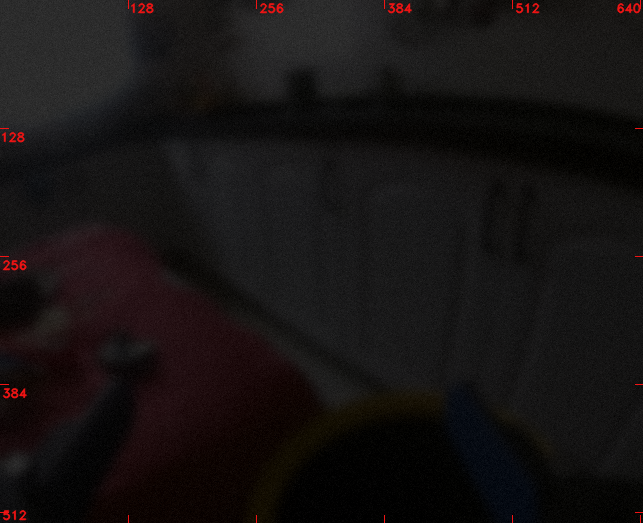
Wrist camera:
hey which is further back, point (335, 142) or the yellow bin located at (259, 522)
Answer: Point (335, 142)
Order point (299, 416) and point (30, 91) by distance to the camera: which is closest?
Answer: Point (299, 416)
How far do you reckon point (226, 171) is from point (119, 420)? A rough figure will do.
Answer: 1.22 m
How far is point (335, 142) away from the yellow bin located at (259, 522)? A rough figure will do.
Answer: 0.73 m
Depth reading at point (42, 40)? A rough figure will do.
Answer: 1.47 m
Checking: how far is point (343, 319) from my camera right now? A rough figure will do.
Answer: 1.00 m
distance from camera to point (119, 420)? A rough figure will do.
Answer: 0.09 m
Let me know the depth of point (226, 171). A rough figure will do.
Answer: 1.23 m
